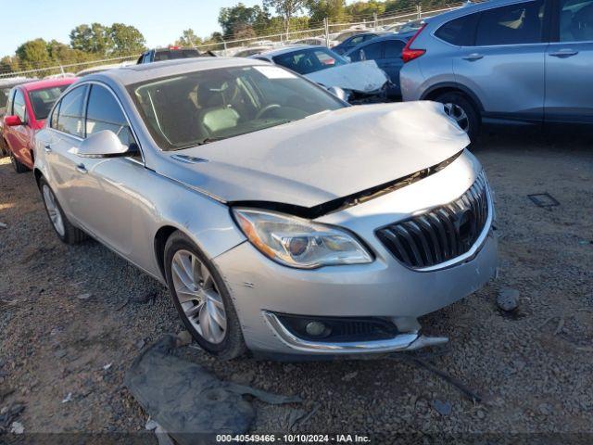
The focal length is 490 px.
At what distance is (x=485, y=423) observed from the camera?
2111 millimetres

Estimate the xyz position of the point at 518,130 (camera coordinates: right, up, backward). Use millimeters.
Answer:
(2533, 1053, -5547)

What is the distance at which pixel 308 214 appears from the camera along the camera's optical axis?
2156 mm

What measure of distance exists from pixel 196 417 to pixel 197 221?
3.05 feet

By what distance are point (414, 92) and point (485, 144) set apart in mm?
1172

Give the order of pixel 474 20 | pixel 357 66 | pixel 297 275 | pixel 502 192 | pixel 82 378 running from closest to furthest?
pixel 297 275 < pixel 82 378 < pixel 502 192 < pixel 474 20 < pixel 357 66

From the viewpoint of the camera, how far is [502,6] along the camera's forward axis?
5484mm

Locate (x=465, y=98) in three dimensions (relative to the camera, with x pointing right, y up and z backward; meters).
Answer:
(2.07, 1.51, -5.93)

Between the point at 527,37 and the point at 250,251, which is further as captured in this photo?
the point at 527,37

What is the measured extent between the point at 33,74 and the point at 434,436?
31.6m

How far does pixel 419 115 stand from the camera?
10.2 feet

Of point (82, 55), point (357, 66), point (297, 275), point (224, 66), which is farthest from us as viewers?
point (82, 55)

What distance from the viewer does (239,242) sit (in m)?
2.22

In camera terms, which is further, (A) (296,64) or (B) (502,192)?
(A) (296,64)

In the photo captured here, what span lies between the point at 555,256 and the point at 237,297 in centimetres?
232

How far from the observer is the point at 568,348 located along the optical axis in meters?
2.47

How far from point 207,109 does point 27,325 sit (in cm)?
198

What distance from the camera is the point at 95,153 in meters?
2.98

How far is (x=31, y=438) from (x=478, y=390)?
7.16ft

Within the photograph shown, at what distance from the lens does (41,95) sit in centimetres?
755

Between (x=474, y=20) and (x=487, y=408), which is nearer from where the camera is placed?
(x=487, y=408)

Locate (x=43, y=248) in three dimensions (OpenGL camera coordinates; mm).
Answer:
(-2590, -270, -4965)

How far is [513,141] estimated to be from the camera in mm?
6391
